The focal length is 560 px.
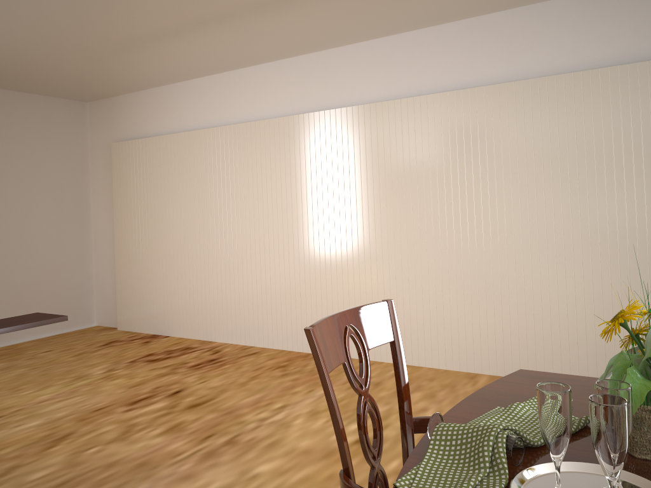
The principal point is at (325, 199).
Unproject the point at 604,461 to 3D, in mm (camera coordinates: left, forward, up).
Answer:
(-332, 669, -313)

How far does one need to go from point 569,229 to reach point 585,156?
1.50 feet

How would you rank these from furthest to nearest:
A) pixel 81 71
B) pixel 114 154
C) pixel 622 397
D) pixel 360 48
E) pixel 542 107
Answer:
pixel 114 154 > pixel 81 71 > pixel 360 48 > pixel 542 107 > pixel 622 397

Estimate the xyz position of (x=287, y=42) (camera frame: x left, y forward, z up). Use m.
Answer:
(0.30, 4.31, 1.20)

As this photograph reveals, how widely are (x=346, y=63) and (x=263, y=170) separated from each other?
1141 mm

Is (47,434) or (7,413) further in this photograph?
(7,413)

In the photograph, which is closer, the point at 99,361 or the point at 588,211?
the point at 588,211

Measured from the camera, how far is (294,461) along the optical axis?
2.60m

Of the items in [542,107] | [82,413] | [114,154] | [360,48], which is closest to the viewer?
[82,413]

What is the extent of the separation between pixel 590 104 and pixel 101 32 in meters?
3.26

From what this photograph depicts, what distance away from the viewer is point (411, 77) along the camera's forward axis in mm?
4153

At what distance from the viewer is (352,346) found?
435 centimetres

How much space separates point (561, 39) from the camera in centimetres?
360

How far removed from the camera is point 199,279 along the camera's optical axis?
5211mm

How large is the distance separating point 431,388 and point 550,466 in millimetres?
2881

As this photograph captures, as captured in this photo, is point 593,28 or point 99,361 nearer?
point 593,28

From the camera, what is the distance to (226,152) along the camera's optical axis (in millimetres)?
5033

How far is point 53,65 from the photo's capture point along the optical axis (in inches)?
184

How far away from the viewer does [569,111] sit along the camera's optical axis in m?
3.51

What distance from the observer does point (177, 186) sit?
17.6ft

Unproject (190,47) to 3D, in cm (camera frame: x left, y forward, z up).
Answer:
(104, 433, 117)

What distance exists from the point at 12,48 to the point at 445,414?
4.31 meters

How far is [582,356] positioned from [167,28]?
11.3 ft
